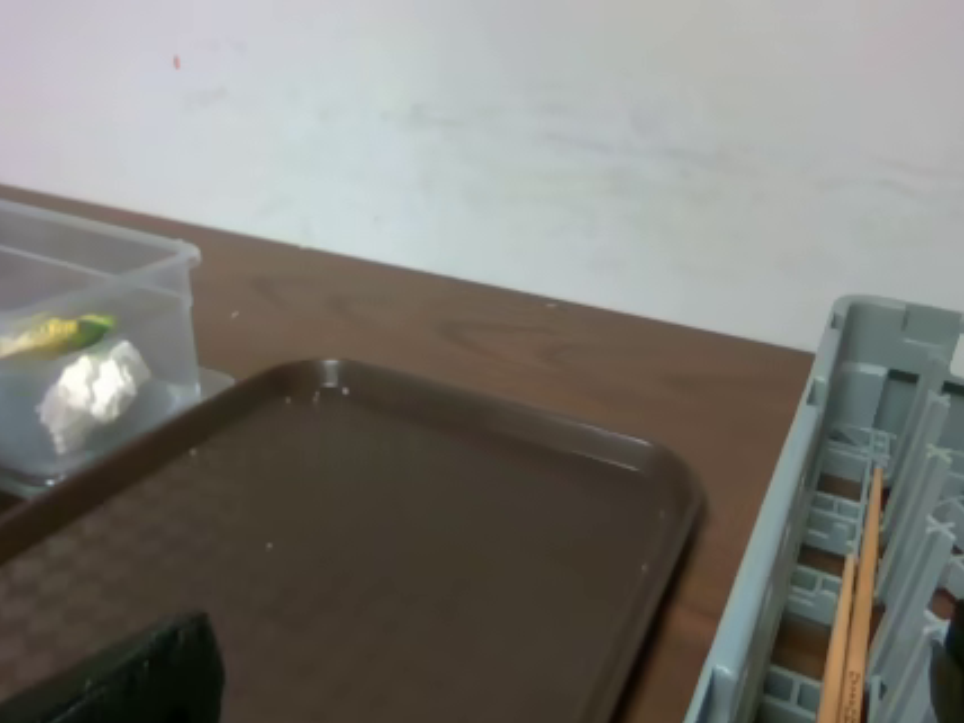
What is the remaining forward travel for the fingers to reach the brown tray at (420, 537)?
about 23.6 centimeters

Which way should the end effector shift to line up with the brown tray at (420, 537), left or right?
left

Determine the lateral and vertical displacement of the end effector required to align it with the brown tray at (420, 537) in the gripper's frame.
left 7.5 centimeters / down 14.5 centimeters

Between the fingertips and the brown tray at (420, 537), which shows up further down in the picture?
the fingertips

